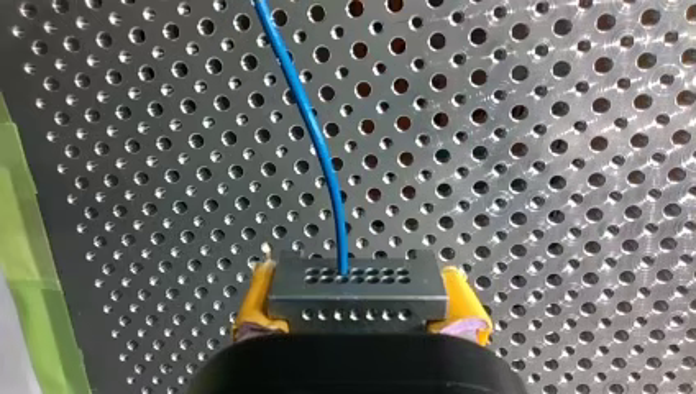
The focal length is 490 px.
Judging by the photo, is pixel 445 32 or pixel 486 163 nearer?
pixel 445 32

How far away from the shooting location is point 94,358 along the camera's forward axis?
0.360 meters

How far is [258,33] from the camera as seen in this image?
26.2 centimetres

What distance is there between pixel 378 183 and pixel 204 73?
4.50 inches

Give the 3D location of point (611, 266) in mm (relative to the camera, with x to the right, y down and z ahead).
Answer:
(150, 32, 286)

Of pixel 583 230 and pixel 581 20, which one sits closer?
pixel 581 20

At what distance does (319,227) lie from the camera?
11.78 inches

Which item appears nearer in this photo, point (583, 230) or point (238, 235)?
point (583, 230)

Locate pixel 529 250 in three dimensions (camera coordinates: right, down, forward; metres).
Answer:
(0.104, 0.023, 0.288)

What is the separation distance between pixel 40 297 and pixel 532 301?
330 millimetres

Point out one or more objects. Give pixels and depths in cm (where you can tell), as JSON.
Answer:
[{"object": "connector", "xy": [358, 288], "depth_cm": 11.3}, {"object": "blue cable", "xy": [317, 130]}]

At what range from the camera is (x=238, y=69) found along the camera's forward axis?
27.1cm

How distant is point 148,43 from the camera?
272 millimetres

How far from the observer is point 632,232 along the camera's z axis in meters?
0.277

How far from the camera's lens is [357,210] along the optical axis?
11.64 inches

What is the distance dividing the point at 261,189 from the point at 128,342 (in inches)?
6.25

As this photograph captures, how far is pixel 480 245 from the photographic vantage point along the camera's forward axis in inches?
11.43

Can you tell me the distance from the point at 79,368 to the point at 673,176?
409mm
